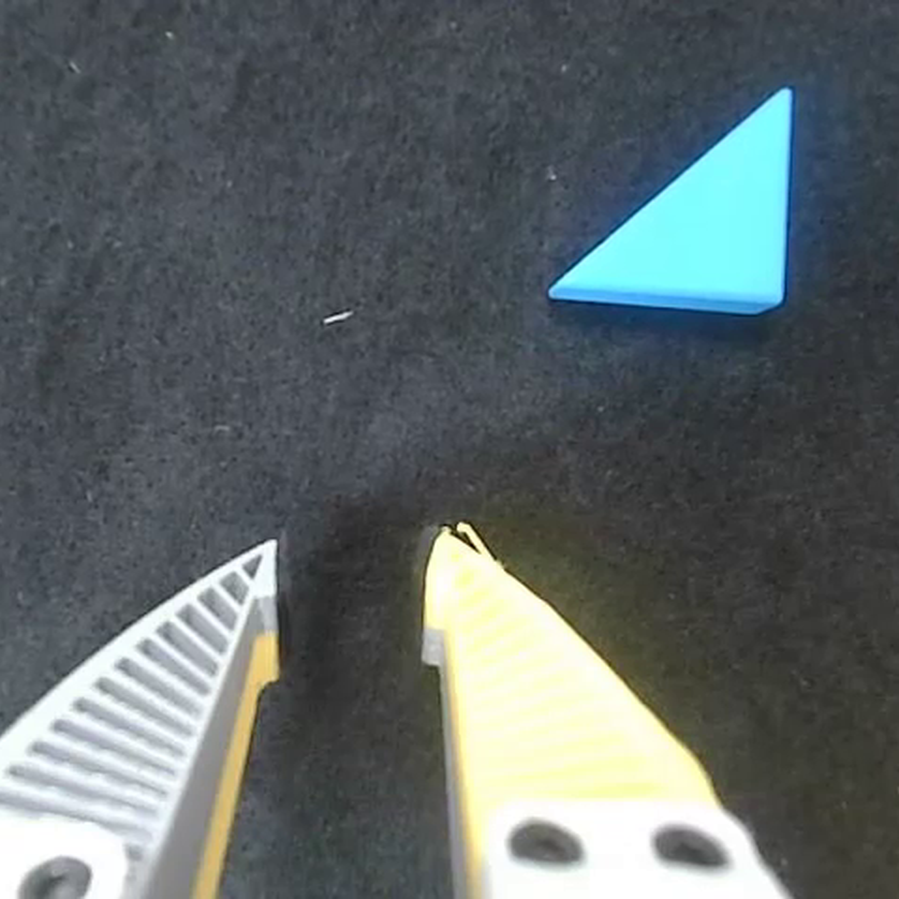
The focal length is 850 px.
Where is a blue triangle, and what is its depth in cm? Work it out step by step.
Pixel: (697, 233)
Opposite edges: (666, 187), (770, 309)
Size in pixels = sqrt((770 - 666)^2 + (309 - 187)^2) = 160 px
True size ≈ 2.4 cm
Depth = focal length * true size / size in pixels = 850 * 2.4 / 160 = 12.8 cm
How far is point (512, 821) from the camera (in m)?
0.071
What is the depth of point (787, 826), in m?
0.138
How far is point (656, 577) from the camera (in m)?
0.136
